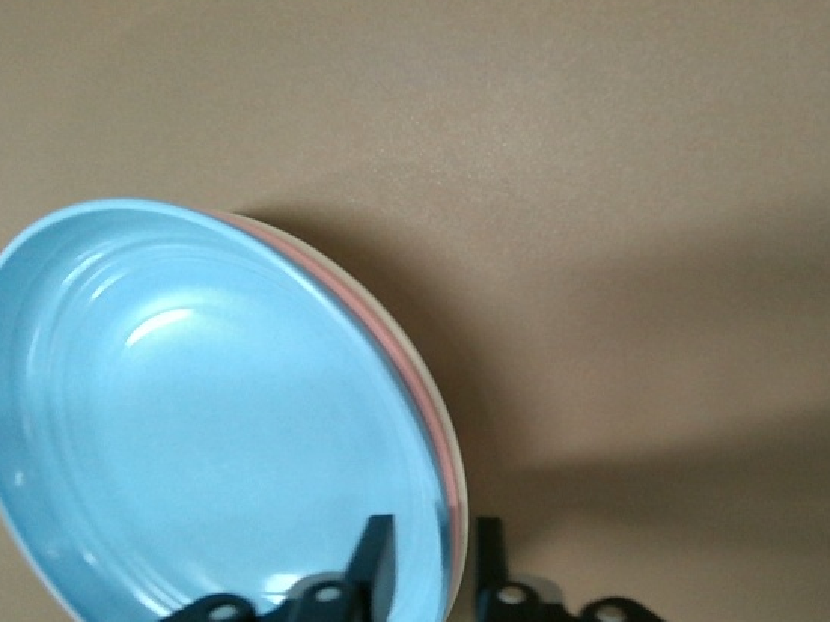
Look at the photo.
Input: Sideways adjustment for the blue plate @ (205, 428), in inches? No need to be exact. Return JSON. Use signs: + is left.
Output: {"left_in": 4}
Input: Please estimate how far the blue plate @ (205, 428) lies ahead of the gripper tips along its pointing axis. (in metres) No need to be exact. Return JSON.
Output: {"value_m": 0.06}
